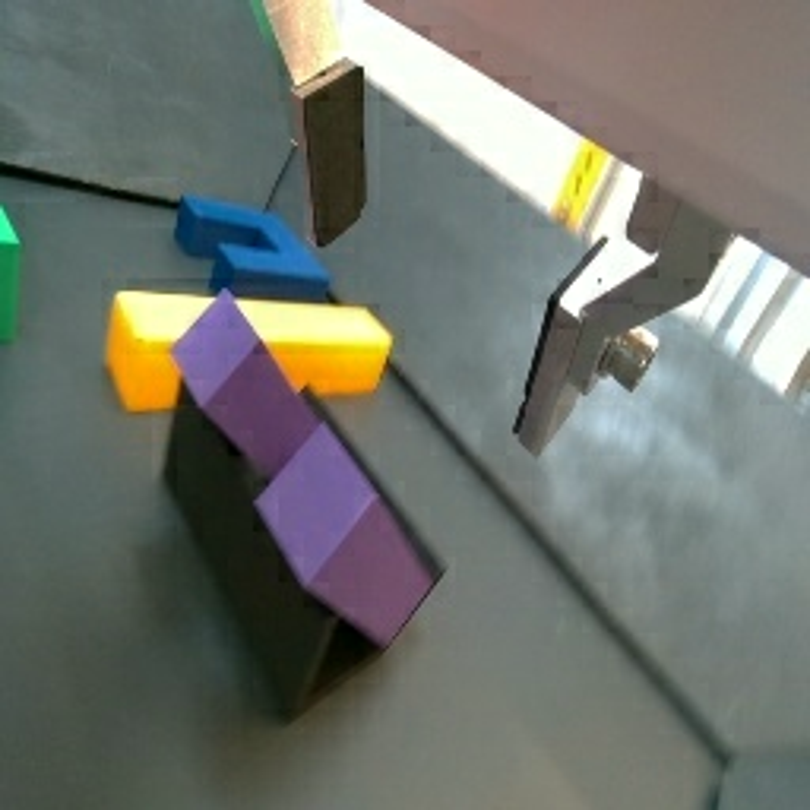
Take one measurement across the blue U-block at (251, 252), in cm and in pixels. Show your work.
Physical span ≈ 13.0 cm
Opposite edges: (176, 237), (325, 267)
Span in pixels = √((325 - 176)² + (267 - 237)²) = 152 px
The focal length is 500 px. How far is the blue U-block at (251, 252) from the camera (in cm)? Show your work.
Depth = focal length · physical span / span in pixels = 500 · 13.0 / 152 = 42.8 cm
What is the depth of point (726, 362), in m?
0.392
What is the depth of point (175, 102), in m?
0.479
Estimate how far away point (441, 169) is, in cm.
53.4
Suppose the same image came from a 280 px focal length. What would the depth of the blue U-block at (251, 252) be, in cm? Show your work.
Depth = focal length · physical span / span in pixels = 280 · 13.0 / 152 = 23.9 cm
